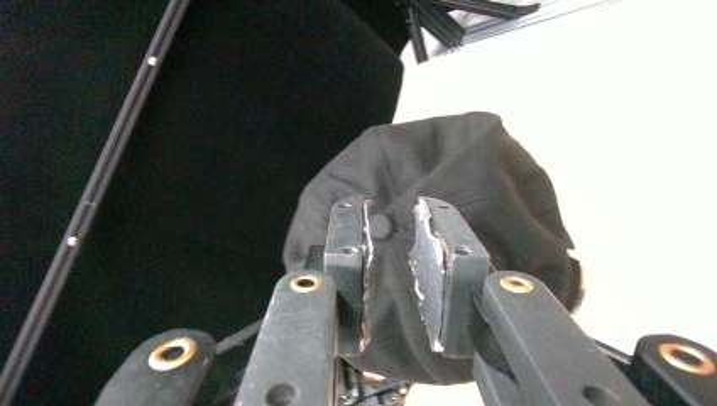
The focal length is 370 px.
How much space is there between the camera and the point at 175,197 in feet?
3.549

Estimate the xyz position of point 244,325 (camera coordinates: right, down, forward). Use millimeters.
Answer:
(-390, 423, 1261)

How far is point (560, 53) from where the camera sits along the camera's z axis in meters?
0.465

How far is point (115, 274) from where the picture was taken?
40.64 inches

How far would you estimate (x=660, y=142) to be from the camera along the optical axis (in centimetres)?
34.6

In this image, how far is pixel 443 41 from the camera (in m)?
1.540

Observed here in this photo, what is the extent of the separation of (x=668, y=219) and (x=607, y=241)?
0.051 m

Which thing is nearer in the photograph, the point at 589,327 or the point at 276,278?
the point at 589,327

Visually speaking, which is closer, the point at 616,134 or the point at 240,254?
the point at 616,134

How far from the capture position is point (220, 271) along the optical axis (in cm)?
119.2

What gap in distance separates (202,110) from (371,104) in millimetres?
616

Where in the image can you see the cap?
(448, 170)

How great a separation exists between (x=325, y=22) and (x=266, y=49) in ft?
0.837

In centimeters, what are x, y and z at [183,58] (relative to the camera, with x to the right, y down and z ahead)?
(-49.6, -41.0, 103.9)

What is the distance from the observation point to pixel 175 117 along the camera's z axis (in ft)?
3.440

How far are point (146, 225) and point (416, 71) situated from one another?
86.3 centimetres

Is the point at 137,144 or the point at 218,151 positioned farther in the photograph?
the point at 218,151

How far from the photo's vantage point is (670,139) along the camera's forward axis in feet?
1.118
